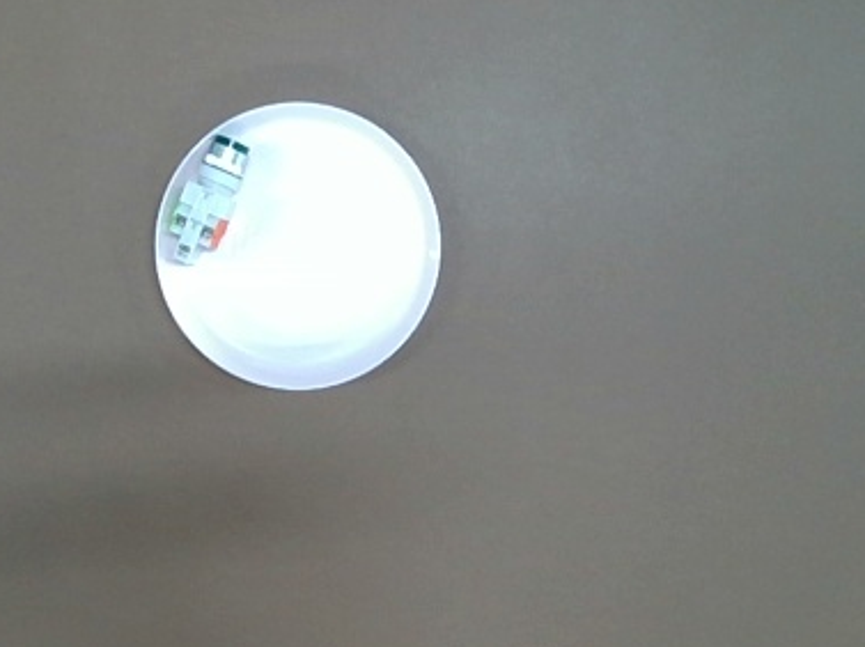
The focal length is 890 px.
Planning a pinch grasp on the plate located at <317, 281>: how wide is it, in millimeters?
Roughly 184 millimeters.

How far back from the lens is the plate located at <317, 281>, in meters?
Roughly 0.592 meters.

